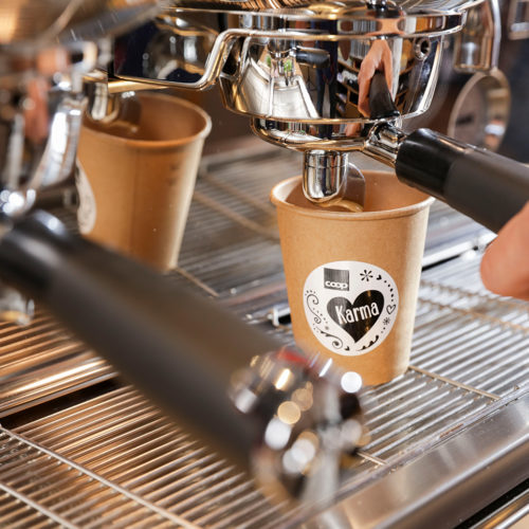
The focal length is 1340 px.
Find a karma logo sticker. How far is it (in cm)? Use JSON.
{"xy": [350, 306], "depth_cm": 65.5}
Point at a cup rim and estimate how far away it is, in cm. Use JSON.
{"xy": [344, 215], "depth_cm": 64.7}
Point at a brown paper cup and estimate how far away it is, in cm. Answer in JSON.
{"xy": [356, 274], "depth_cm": 65.3}
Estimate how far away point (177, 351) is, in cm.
45.6
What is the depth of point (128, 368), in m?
0.463
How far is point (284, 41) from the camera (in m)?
0.593
